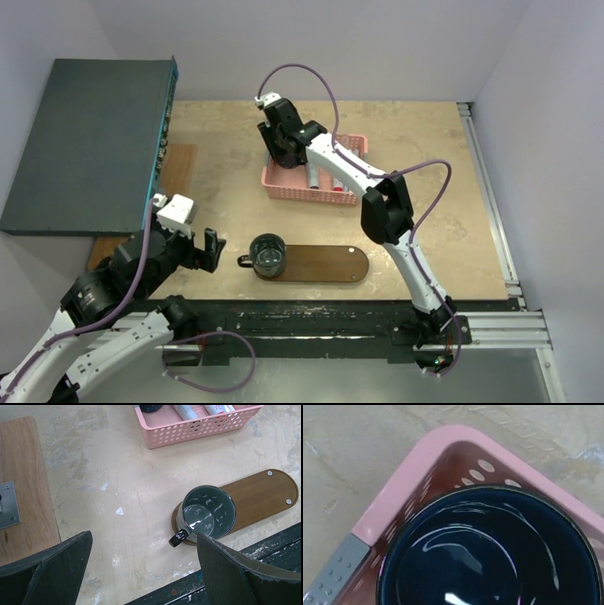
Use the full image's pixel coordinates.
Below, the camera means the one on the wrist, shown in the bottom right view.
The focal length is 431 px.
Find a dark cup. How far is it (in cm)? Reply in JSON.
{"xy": [491, 577], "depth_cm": 24.0}
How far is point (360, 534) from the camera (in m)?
0.171
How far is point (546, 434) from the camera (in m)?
0.267
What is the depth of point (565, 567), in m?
0.184
